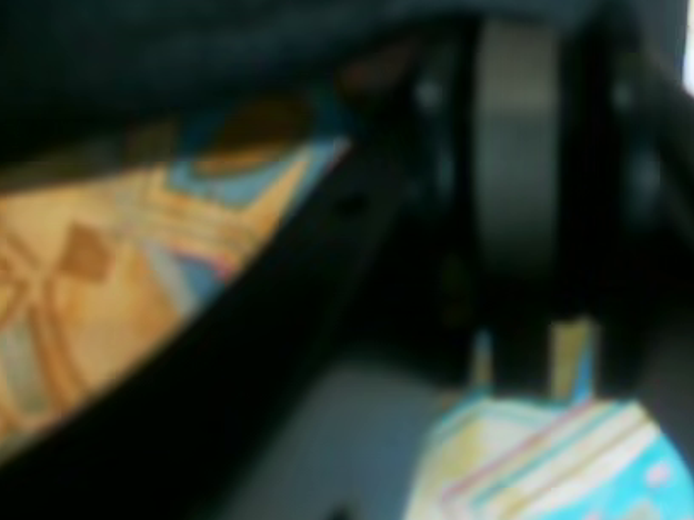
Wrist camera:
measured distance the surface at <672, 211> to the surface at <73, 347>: 0.09 m
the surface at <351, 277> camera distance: 0.08 m
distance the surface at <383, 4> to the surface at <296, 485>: 0.07 m
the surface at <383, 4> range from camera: 0.12 m
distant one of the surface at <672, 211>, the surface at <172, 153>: The surface at <172, 153>
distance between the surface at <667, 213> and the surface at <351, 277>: 0.03 m
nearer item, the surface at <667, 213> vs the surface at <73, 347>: The surface at <667, 213>
